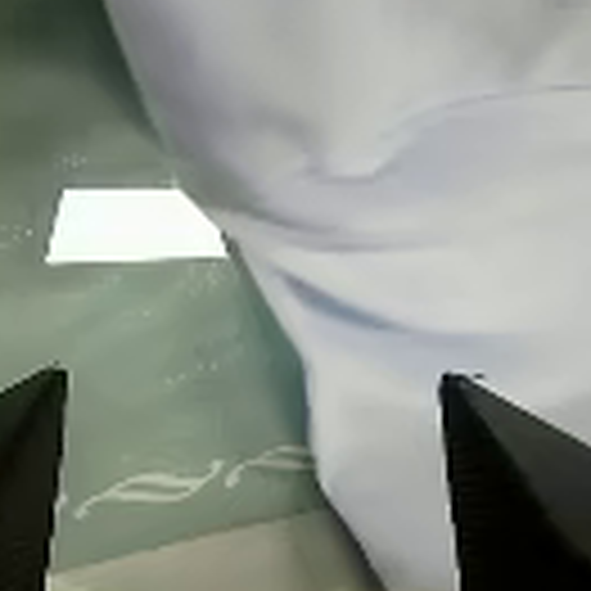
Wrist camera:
<question>Depth-wise, which is further back, point <318, 173> or point <254, 15>?</question>
<answer>point <318, 173></answer>
<question>distance from camera to point <87, 178> in mm? A rough figure will do.</question>
<answer>179</answer>
<question>How far do you reckon point <399, 42> is from point <318, 173> in mm? A rough figure will do.</question>
<answer>28</answer>
<question>From the camera's point of view, which is nearer: point <399, 42> or point <570, 83>?</question>
<answer>point <399, 42></answer>
<question>Point <74, 281> is how far from the camera in mm? A rough figure will do.</question>
<answer>190</answer>
